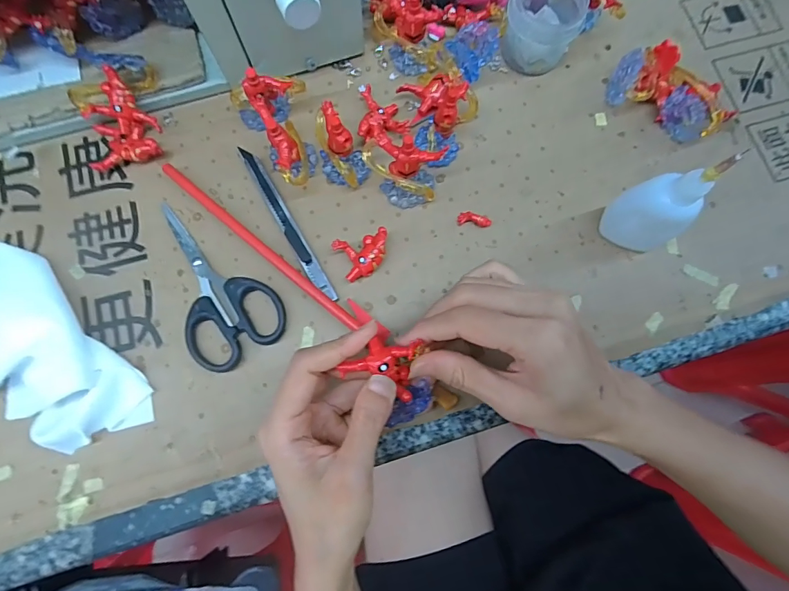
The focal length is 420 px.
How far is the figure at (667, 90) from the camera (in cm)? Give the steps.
Edges: (623, 56), (709, 134)
Physical span across the view ~ 8.6 cm
Span in the image = sqrt((709 - 623)**2 + (134 - 56)**2) = 116 px
Distance from the camera = focal length * physical span / span in the image = 420 * 8.6 / 116 = 31.1 cm
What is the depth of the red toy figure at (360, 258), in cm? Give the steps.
Edges: (332, 248), (387, 231)
Physical span across the view ~ 4.0 cm
Span in the image = sqrt((387 - 332)**2 + (248 - 231)**2) = 58 px
Distance from the camera = focal length * physical span / span in the image = 420 * 4.0 / 58 = 29.0 cm
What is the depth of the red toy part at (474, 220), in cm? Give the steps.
Edges: (456, 219), (491, 222)
Physical span across the view ~ 2.5 cm
Span in the image = sqrt((491 - 456)**2 + (222 - 219)**2) = 35 px
Distance from the camera = focal length * physical span / span in the image = 420 * 2.5 / 35 = 30.0 cm
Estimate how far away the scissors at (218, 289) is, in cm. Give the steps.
Edges: (163, 214), (286, 312)
Physical span across the view ~ 10.9 cm
Span in the image = sqrt((286 - 163)**2 + (312 - 214)**2) = 157 px
Distance from the camera = focal length * physical span / span in the image = 420 * 10.9 / 157 = 29.2 cm
